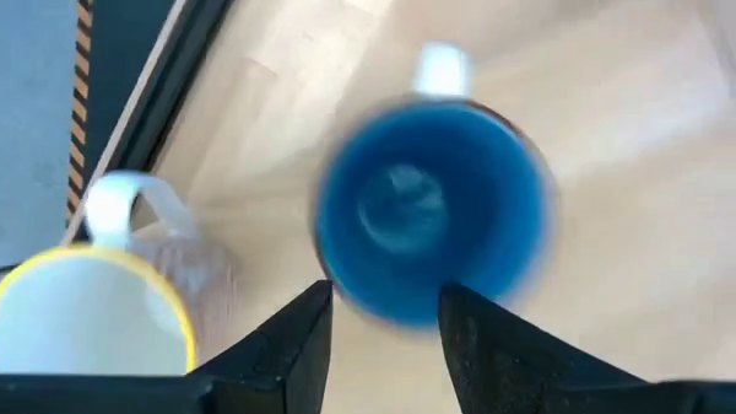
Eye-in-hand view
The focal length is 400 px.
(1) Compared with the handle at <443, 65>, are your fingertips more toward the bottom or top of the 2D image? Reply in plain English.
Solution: The fingertips are nearer the bottom of the 2D image than the handle at <443, 65>.
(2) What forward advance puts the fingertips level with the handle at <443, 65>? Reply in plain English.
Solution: Along the tool axis, the handle at <443, 65> sits beyond the tool tip by 21.2 cm.
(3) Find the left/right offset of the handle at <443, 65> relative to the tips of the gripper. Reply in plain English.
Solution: The side offset from the fingertips to the handle at <443, 65> works out to 5.9 cm to the right.
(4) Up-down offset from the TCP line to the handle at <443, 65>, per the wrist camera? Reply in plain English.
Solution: In tool coordinates, the vertical delta from the gripper's pointing axis to the handle at <443, 65> is 6.6 cm up.
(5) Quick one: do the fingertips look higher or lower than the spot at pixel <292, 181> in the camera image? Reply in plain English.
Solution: The fingertips are lower in the camera image.
